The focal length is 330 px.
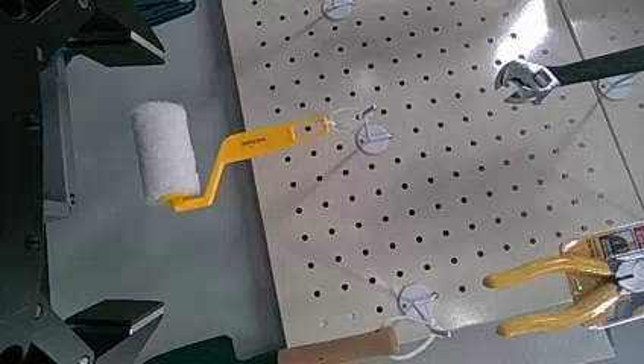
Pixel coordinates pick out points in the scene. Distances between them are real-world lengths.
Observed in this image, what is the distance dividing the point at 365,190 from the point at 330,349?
0.176 metres

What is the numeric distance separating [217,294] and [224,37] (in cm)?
32.1

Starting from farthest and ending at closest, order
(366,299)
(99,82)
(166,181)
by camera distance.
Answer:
1. (99,82)
2. (366,299)
3. (166,181)

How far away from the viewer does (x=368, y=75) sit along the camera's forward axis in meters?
0.400

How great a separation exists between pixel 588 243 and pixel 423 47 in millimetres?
275

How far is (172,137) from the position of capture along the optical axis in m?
0.258

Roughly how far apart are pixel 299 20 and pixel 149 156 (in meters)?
0.272

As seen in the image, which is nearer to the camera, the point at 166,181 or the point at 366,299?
the point at 166,181

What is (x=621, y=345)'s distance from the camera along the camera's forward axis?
1.149 feet

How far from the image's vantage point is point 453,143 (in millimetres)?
379

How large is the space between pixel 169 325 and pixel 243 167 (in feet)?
0.638

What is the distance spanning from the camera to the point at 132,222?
0.383 meters

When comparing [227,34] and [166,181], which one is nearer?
[166,181]

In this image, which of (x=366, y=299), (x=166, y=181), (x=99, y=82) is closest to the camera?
(x=166, y=181)

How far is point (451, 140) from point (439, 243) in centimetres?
12.1

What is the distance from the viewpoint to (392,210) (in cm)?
36.2

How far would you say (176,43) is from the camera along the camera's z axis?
425 millimetres

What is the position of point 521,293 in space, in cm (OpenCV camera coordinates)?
(20.4, 11.3, 33.5)

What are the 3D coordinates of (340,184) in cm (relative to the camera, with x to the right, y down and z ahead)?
(2.0, 0.0, 36.9)

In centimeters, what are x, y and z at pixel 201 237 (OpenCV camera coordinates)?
(-14.1, 6.2, 37.8)

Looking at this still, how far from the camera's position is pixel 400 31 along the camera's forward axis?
0.411 metres

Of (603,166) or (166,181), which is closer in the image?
(166,181)

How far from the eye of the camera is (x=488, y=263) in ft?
1.134
